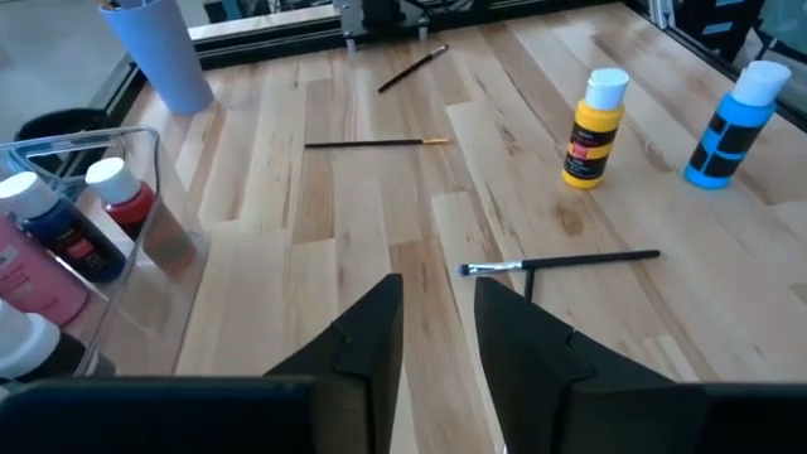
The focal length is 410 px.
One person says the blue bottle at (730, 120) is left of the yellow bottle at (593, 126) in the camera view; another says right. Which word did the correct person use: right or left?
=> right
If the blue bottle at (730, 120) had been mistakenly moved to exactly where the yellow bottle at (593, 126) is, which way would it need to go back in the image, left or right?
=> right
